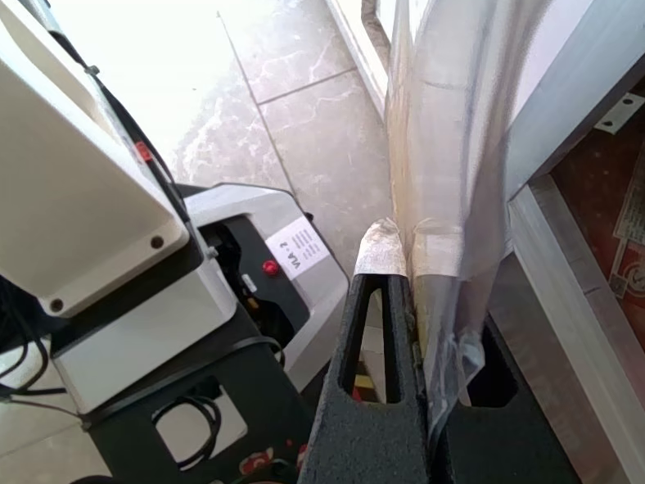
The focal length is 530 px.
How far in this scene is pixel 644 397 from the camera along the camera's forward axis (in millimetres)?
337

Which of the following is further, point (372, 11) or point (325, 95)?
point (325, 95)

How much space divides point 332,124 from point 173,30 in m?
0.55

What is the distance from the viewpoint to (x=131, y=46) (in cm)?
156.7

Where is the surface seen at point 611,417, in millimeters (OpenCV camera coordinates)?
(196, 119, 341)

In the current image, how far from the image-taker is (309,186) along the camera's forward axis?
140.6 cm

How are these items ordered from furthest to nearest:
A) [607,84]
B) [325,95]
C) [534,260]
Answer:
[325,95] → [534,260] → [607,84]

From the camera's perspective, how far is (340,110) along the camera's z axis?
145.5 centimetres

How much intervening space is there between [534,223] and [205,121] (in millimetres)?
1245

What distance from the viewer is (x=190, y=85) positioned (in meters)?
1.52

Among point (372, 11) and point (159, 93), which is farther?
point (159, 93)

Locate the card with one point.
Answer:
(442,129)

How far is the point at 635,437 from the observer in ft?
1.08

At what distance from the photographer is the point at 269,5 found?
5.130 feet

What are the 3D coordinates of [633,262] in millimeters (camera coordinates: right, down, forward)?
(222, 14, 363)

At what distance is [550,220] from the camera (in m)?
0.37

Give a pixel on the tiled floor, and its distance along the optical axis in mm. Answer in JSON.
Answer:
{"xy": [295, 88], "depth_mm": 1486}

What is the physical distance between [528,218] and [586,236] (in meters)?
0.05

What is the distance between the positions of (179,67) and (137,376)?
1.30m
